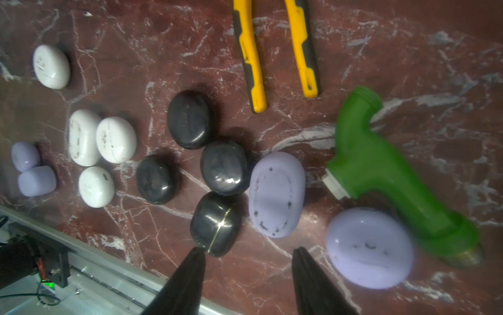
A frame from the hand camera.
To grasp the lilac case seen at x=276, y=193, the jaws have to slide right.
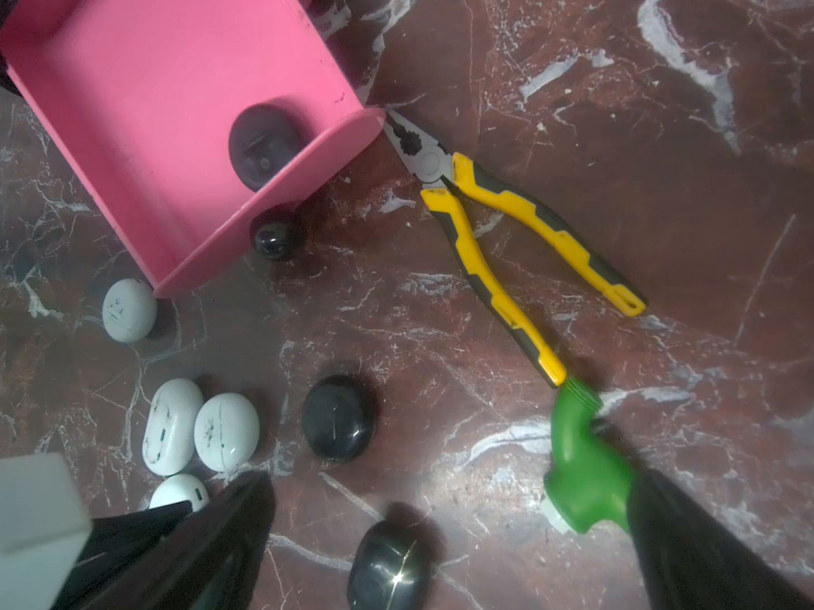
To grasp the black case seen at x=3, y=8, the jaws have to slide left.
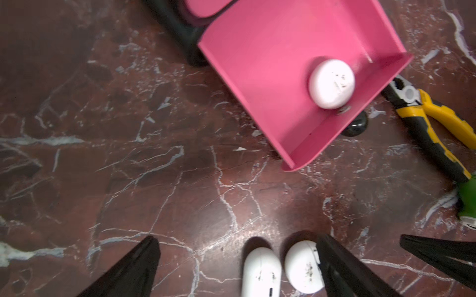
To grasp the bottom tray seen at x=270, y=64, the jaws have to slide right.
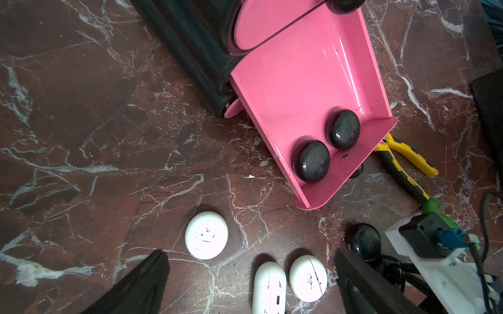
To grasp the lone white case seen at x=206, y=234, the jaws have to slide left.
